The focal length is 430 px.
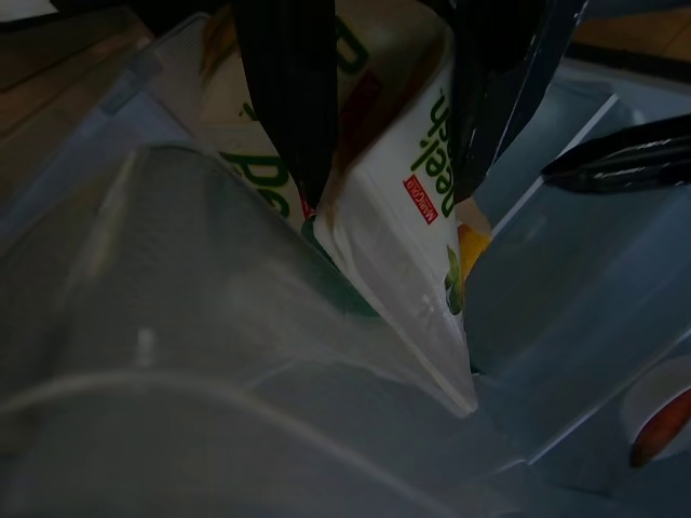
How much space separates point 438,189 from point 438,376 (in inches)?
1.89

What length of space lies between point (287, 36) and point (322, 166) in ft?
0.086

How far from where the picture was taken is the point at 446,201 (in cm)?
9.4

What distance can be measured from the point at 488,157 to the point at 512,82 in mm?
20

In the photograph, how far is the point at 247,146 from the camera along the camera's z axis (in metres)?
0.106

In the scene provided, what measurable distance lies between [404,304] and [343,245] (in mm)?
24

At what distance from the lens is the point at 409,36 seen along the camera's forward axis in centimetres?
8.4

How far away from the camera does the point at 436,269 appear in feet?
0.326

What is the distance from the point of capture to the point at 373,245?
9.0 cm

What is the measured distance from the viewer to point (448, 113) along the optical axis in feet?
0.278

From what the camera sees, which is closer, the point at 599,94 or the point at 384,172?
the point at 384,172

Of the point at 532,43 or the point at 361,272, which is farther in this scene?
the point at 361,272

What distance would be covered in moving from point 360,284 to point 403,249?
0.49 inches

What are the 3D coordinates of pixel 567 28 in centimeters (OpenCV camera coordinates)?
(3.2, -3.5, 6.2)

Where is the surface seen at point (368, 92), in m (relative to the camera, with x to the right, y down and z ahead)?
(0.005, -0.036, 0.088)

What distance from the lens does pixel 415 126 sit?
0.269 feet

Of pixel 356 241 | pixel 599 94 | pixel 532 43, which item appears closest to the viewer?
pixel 532 43

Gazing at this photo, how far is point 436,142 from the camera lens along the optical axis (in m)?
0.087

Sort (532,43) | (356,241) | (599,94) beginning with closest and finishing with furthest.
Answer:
(532,43) < (356,241) < (599,94)

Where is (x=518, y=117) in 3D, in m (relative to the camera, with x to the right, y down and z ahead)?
(0.031, -0.027, 0.076)

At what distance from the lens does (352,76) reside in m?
0.087

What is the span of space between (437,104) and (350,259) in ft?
0.116
